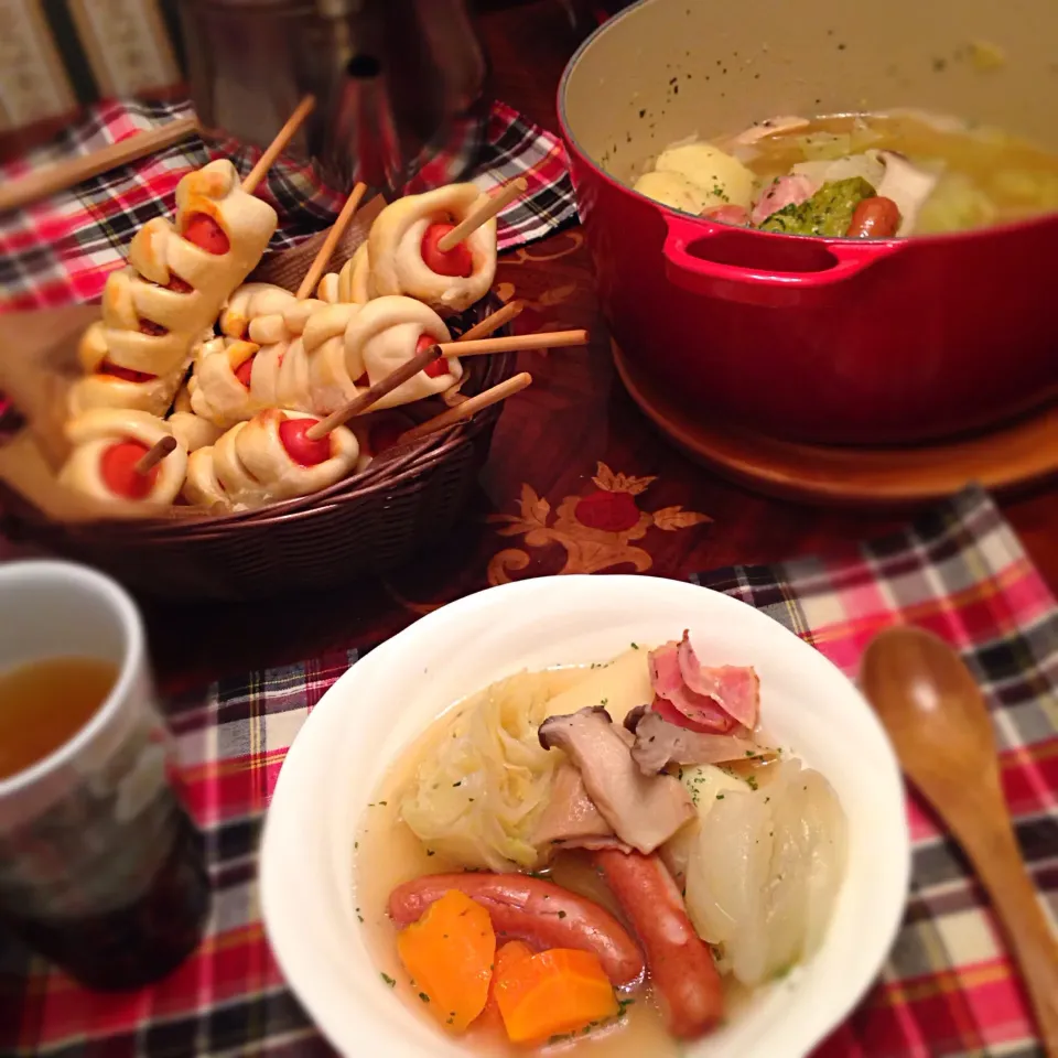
the sausage wrapped in pastry located at [174, 285] depth from viewpoint: 58.6 centimeters
the spot at pixel [1008, 160] z distance from camera: 75.4 centimeters
depth at the orange carrot chunk located at [451, 959]: 43.7 centimeters
the king oyster mushroom slice located at [619, 779] depth estimate: 45.6 centimeters
sensor-to-spot at pixel [808, 821] distance: 42.4 centimeters
more distant of the spot at pixel [937, 41] / the spot at pixel [595, 808]: The spot at pixel [937, 41]
distance the sausage wrapped in pastry located at [174, 285] to the king oyster mushroom slice located at [619, 779]: 28.4 centimeters
